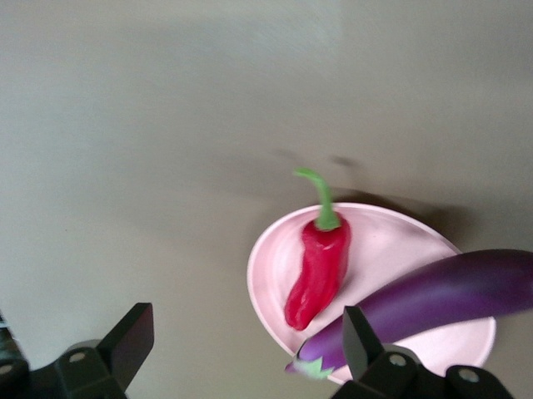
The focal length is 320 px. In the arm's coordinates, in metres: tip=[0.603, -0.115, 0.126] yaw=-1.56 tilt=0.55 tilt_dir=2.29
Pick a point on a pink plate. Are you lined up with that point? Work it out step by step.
Pink plate: pixel (400, 241)
Spot straight below the gripper: (306, 238)
Offset right in the image ≈ 0.064 m
Offset up in the image ≈ -0.009 m
Image right, in the arm's axes = (cos(yaw), sin(yaw)) = (cos(-1.56), sin(-1.56)) = (0.011, -1.000)
Image up, in the arm's axes = (-sin(yaw), cos(yaw)) = (1.000, 0.011)
Move = offset right × image right + offset up × image up = 0.064 × (0.011, -1.000) + (-0.009) × (1.000, 0.011) = (-0.008, -0.064) m
New position = tip + move = (0.603, -0.115) + (-0.008, -0.064) = (0.595, -0.179) m
Distance to move = √((-0.008)² + (-0.064)²) = 0.064 m
Lined up (within 0.02 m)? 0.064 ≥ 0.02, so no
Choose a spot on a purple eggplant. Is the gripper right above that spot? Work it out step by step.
Purple eggplant: pixel (433, 302)
Spot straight below the gripper: (306, 238)
Offset right in the image ≈ 0.089 m
Offset up in the image ≈ -0.018 m
Image right, in the arm's axes = (cos(yaw), sin(yaw)) = (cos(-1.56), sin(-1.56)) = (0.011, -1.000)
Image up, in the arm's axes = (-sin(yaw), cos(yaw)) = (1.000, 0.011)
Move = offset right × image right + offset up × image up = 0.089 × (0.011, -1.000) + (-0.018) × (1.000, 0.011) = (-0.017, -0.089) m
New position = tip + move = (0.603, -0.115) + (-0.017, -0.089) = (0.586, -0.204) m
Distance to move = √((-0.017)² + (-0.089)²) = 0.091 m
Lined up (within 0.02 m)? 0.091 ≥ 0.02, so no
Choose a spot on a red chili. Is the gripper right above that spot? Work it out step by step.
Red chili: pixel (321, 266)
Spot straight below the gripper: (306, 238)
Offset right in the image ≈ 0.012 m
Offset up in the image ≈ -0.022 m
Image right, in the arm's axes = (cos(yaw), sin(yaw)) = (cos(-1.56), sin(-1.56)) = (0.011, -1.000)
Image up, in the arm's axes = (-sin(yaw), cos(yaw)) = (1.000, 0.011)
Move = offset right × image right + offset up × image up = 0.012 × (0.011, -1.000) + (-0.022) × (1.000, 0.011) = (-0.022, -0.012) m
New position = tip + move = (0.603, -0.115) + (-0.022, -0.012) = (0.581, -0.127) m
Distance to move = √((-0.022)² + (-0.012)²) = 0.025 m
Lined up (within 0.02 m)? 0.025 ≥ 0.02, so no
